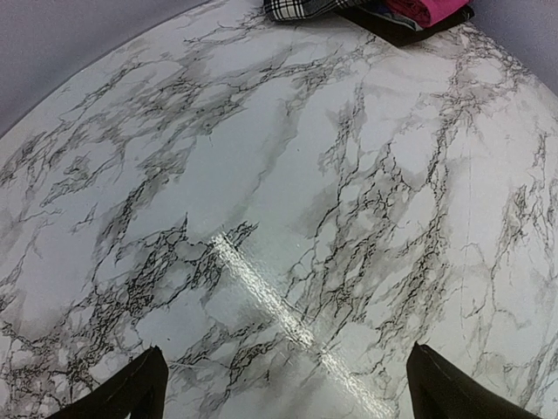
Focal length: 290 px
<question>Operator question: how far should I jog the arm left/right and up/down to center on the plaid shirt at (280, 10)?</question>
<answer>0.7 cm to the left, 18.9 cm up</answer>
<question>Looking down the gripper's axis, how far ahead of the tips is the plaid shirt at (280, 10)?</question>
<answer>around 31.6 cm</answer>
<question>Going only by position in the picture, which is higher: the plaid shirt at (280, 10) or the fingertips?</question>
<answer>the plaid shirt at (280, 10)</answer>
